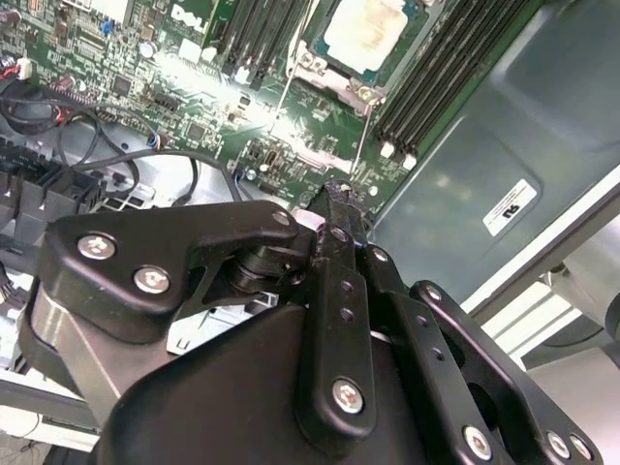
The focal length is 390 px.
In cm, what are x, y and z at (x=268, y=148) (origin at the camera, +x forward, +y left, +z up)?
(29.9, 3.0, 6.4)

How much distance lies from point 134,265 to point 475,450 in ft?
0.22

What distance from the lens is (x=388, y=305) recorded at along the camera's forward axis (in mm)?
100

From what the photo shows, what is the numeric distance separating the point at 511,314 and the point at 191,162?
384 mm

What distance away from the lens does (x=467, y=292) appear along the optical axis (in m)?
0.19

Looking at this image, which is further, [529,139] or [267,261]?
[529,139]

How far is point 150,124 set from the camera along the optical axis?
0.944 ft

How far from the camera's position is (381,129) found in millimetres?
284

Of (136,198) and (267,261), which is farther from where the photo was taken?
(136,198)

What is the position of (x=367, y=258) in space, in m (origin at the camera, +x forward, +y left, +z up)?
(0.125, -0.019, -0.009)

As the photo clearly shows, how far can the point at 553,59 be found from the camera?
21.8cm

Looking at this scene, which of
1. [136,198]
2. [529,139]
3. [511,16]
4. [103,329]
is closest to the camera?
[103,329]

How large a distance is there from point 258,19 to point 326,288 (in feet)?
0.71

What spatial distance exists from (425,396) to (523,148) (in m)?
0.18

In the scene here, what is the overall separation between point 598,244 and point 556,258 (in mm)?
196

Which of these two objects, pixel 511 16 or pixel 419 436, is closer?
pixel 419 436

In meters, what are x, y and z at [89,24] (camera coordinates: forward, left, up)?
(0.248, 0.143, 0.134)

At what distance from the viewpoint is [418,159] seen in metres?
0.30

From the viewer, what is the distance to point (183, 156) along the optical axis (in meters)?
0.29

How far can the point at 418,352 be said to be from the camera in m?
0.08

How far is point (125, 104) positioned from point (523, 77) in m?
0.27

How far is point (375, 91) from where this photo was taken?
0.880 feet

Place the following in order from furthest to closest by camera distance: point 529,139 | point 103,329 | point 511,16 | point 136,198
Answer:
point 136,198
point 511,16
point 529,139
point 103,329
